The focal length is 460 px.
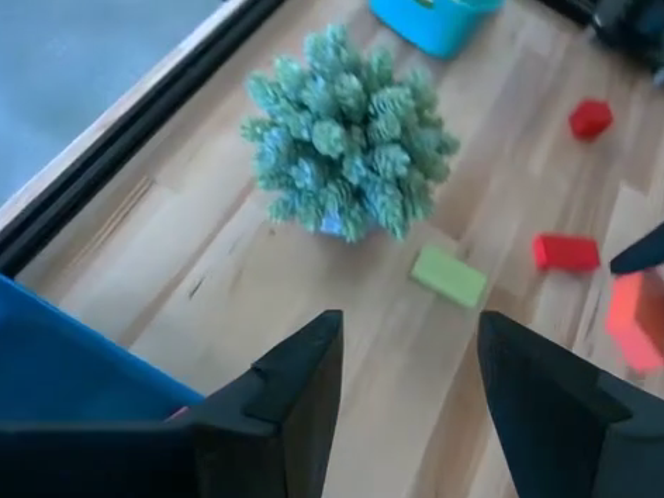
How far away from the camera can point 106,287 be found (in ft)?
1.15

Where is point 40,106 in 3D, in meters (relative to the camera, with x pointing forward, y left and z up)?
(1.357, 0.812, 0.399)

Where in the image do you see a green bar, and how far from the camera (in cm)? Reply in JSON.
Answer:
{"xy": [449, 273], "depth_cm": 38.1}

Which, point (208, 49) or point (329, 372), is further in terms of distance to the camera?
point (208, 49)

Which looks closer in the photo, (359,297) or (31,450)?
(31,450)

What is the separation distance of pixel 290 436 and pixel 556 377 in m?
0.04

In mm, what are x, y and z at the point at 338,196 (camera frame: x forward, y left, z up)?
(297, -5, 34)

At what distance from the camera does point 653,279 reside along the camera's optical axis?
213 millimetres

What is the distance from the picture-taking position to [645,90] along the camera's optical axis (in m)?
0.54

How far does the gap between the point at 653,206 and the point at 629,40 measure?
229 mm

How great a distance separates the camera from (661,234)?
214 millimetres

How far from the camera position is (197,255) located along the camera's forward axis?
370 mm

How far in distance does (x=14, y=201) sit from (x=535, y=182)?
17.80 inches

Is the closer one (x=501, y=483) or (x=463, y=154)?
(x=501, y=483)

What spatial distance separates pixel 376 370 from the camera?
1.163ft

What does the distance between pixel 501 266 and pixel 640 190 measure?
212 millimetres

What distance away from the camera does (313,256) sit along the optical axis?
0.38 m

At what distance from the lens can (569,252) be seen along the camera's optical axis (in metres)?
0.41
